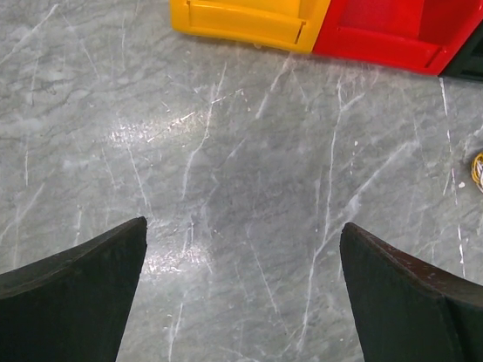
Sharing only one half of the picture, right or left, which half would mostly leave out the red bin at pixel (409, 23)? Return JSON.
Answer:
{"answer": "left"}
Within the frame, could more equal-width items be lined up side by side to the left of the red bin at pixel (409, 23) than to its right? Return JSON.
Answer:
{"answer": "yes"}
